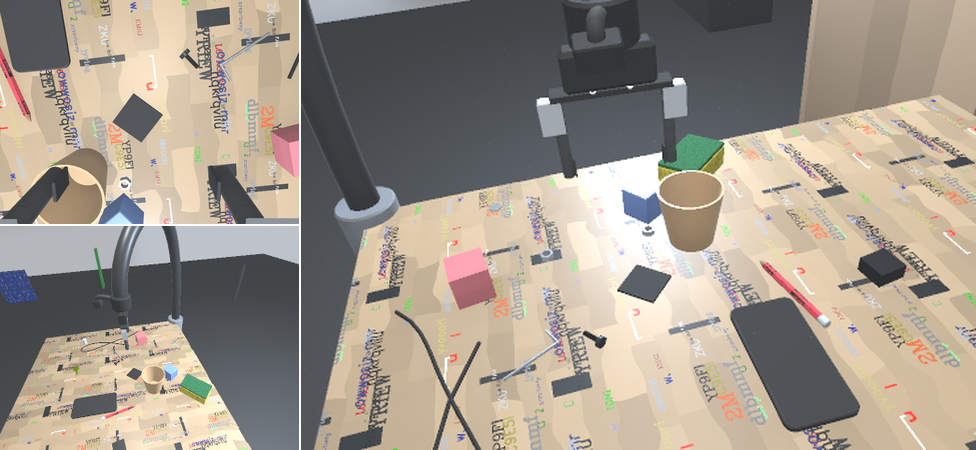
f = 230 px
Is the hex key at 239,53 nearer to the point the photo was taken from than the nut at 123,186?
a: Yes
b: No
a

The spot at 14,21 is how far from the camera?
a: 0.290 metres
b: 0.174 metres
a

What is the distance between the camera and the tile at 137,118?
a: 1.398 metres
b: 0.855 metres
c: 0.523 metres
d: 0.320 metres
d

